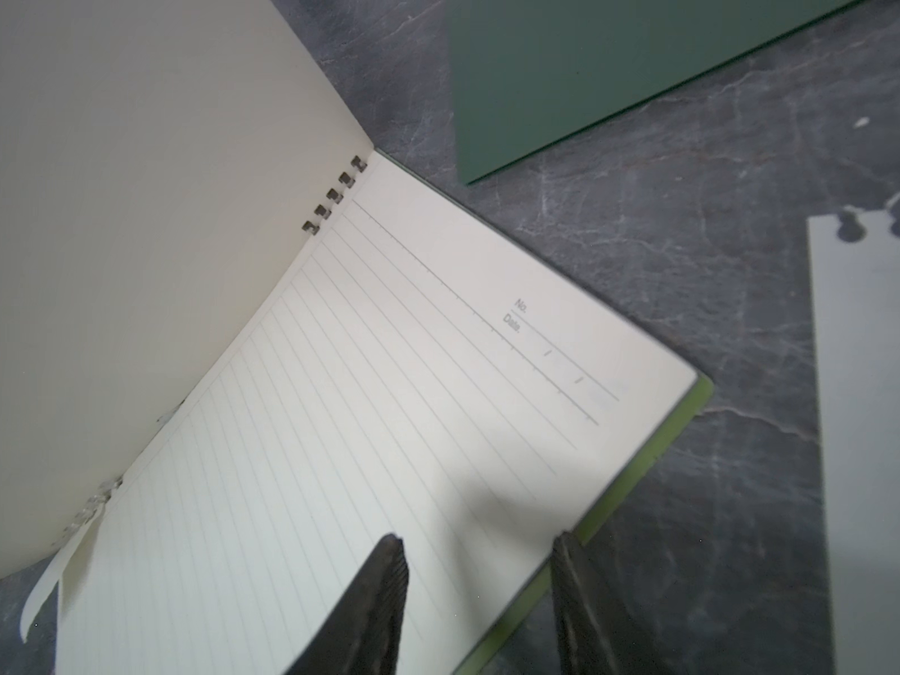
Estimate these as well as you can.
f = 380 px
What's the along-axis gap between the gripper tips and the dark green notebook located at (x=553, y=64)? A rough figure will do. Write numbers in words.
five inches
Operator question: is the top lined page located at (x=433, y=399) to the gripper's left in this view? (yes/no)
yes
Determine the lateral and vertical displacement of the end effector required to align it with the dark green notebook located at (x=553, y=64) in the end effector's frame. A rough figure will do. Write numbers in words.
one inch to the right, four inches up
